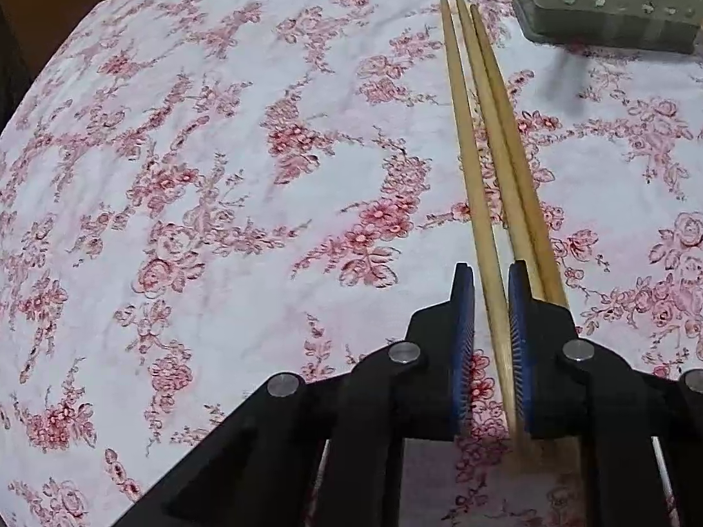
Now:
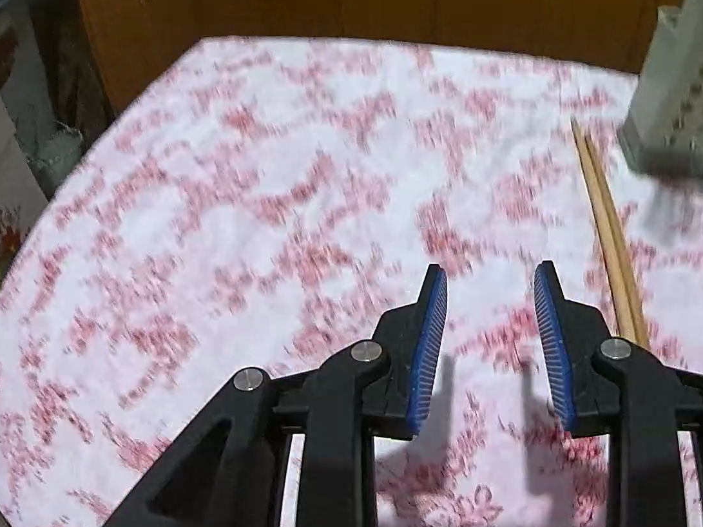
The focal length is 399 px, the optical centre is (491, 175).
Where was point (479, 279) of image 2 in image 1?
[326, 173]
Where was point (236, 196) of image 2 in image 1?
[104, 138]
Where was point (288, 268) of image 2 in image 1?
[139, 198]
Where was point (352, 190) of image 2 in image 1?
[205, 103]
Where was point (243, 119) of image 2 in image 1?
[119, 63]
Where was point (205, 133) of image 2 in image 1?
[86, 86]
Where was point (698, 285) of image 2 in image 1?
[618, 160]
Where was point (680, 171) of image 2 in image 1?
[589, 36]
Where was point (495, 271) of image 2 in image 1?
[347, 162]
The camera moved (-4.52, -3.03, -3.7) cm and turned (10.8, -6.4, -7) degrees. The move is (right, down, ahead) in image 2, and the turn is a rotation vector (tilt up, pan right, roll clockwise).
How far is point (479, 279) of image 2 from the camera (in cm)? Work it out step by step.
Same point in image 1: (326, 173)
Lens distortion: too large to triangulate
Depth by eye ≈ 19.6 cm
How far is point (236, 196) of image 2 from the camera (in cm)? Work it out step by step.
Same point in image 1: (104, 138)
Lens distortion: too large to triangulate
Depth by eye ≈ 21.0 cm
